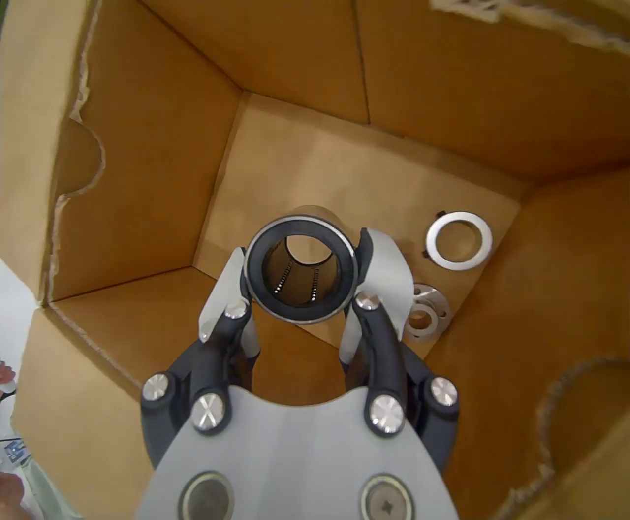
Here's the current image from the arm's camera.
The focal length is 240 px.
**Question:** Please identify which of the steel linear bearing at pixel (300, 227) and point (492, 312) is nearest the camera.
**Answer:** The steel linear bearing at pixel (300, 227)

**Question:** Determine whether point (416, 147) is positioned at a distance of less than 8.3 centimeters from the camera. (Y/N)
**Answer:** N

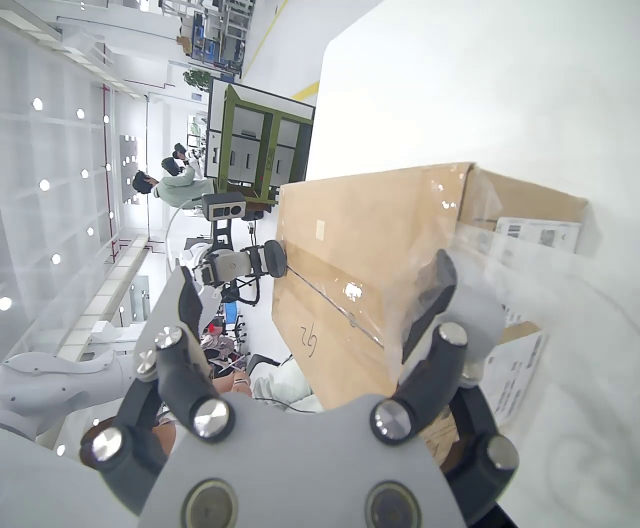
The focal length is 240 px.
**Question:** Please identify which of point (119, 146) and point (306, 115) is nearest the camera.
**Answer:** Point (306, 115)

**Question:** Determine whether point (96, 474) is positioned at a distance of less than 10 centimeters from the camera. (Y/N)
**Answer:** N

